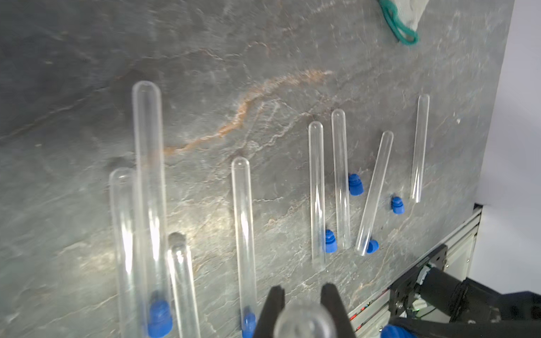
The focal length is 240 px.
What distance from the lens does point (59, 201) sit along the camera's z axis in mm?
143

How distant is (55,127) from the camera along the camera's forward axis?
0.135m

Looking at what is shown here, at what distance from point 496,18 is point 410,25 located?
30.9cm

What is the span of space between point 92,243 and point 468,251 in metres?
0.772

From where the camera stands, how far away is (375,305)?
0.362 meters

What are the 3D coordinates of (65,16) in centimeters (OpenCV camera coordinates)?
(-10.0, -7.1, 12.8)

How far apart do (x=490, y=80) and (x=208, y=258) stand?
0.594 m

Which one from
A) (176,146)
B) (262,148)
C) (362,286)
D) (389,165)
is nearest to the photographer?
(176,146)

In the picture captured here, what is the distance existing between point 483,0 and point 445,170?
0.871 feet

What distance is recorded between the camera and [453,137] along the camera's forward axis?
0.388m

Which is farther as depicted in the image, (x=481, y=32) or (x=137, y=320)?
(x=481, y=32)

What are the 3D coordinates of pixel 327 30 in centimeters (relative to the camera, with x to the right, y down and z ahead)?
(5.2, -11.6, 20.5)

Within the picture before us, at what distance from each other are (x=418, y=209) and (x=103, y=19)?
1.424 feet

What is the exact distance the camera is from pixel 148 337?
0.186 m

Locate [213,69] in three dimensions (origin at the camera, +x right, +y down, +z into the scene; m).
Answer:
(-0.038, -0.063, 0.167)

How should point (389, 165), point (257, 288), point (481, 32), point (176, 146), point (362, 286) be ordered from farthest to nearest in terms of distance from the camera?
point (481, 32) → point (362, 286) → point (389, 165) → point (257, 288) → point (176, 146)

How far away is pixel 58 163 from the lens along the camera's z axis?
139 millimetres

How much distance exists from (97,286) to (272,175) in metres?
0.135

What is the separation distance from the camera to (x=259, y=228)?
21.4cm

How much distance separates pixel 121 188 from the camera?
15.6 centimetres

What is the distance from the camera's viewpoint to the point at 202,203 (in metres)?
0.183

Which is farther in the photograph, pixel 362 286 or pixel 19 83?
pixel 362 286

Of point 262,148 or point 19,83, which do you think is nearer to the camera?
point 19,83
